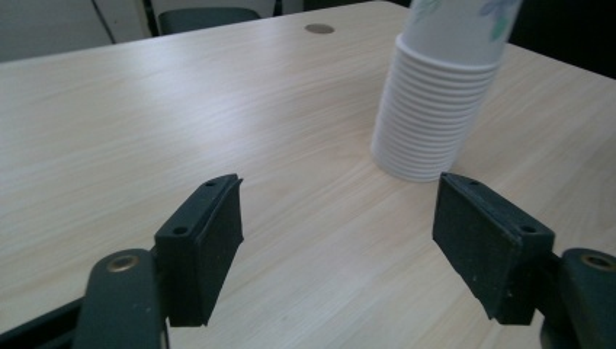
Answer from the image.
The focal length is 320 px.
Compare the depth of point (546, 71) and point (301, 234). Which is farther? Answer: point (546, 71)
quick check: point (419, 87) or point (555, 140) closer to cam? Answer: point (419, 87)
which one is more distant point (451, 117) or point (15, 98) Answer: point (15, 98)
